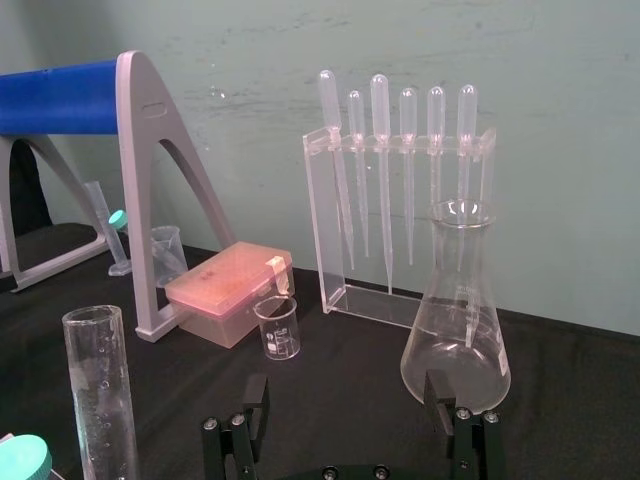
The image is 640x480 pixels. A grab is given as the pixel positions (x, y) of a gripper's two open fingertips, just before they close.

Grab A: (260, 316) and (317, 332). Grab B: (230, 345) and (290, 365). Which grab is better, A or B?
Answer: A

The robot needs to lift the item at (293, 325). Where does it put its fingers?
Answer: [[248, 338], [310, 324]]

